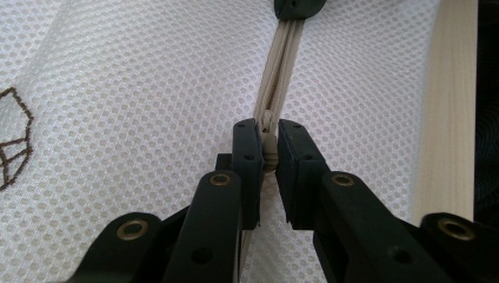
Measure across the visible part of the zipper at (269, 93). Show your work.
Physical size ~ 1.3 cm
Edge pixels: (259, 91), (283, 96)
Size in the image = sqrt((283 - 259)**2 + (96 - 91)**2) = 25 px
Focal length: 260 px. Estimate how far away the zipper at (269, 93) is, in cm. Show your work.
Depth = focal length * physical size / size in the image = 260 * 1.3 / 25 = 13.5 cm
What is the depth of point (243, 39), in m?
0.14
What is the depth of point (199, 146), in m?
0.12
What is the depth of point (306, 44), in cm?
14.1
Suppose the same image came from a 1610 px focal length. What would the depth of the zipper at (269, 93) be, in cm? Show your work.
Depth = focal length * physical size / size in the image = 1610 * 1.3 / 25 = 83.7 cm
